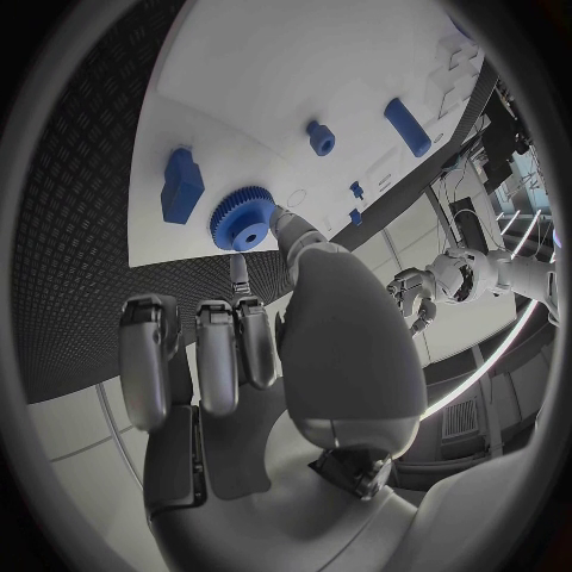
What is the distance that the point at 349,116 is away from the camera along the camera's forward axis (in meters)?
0.088

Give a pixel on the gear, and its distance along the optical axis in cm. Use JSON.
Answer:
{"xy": [244, 219], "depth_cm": 12.0}

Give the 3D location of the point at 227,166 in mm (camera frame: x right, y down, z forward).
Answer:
(-35, -61, 88)

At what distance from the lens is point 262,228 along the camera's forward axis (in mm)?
134

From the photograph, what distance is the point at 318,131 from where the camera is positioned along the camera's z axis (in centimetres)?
7.3

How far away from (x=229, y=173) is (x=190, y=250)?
0.079 metres

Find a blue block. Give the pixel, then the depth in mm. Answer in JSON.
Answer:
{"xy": [181, 186], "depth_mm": 56}

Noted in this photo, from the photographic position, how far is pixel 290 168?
0.118 m

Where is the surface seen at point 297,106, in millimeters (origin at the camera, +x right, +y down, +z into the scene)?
(9, -83, 71)

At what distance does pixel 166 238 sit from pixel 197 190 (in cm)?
7.4

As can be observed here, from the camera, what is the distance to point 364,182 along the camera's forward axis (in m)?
0.202

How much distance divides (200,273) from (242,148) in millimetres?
152

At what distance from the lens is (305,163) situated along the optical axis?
0.120m

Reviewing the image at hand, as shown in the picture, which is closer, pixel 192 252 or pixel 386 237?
pixel 192 252

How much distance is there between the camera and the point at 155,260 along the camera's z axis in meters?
0.120

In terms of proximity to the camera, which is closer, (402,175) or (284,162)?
(284,162)

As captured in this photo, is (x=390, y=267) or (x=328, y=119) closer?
(x=328, y=119)

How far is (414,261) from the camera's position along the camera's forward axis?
1118 millimetres
